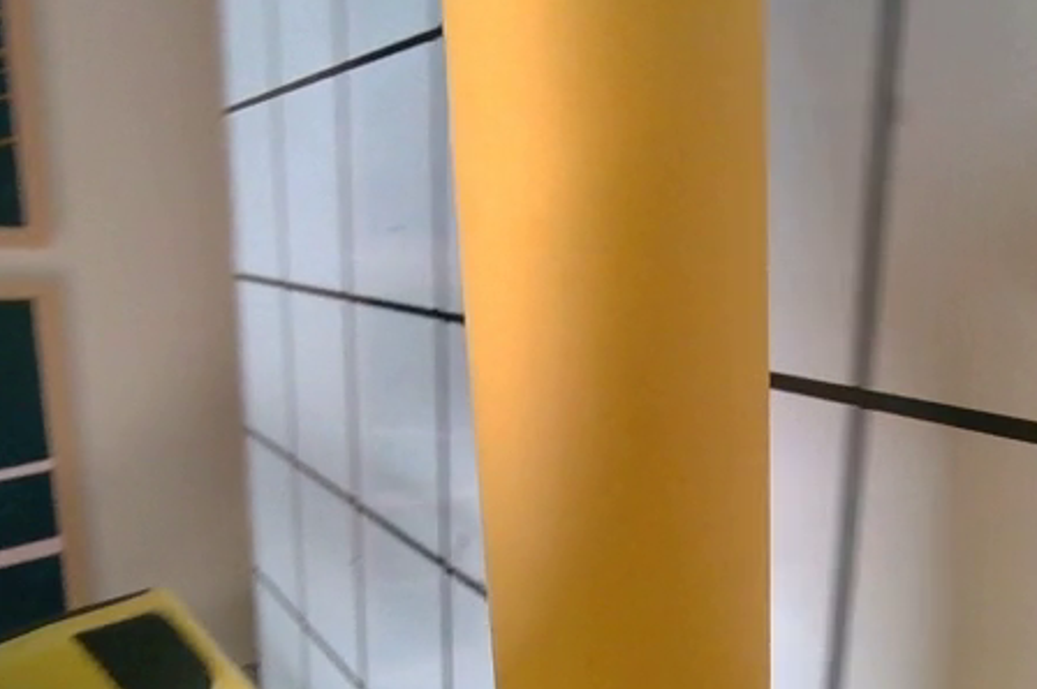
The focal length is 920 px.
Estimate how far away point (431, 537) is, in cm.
37.8
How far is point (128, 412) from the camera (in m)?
0.595
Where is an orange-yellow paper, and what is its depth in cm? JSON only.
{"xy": [600, 1], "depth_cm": 5.9}
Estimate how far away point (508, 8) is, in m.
0.061
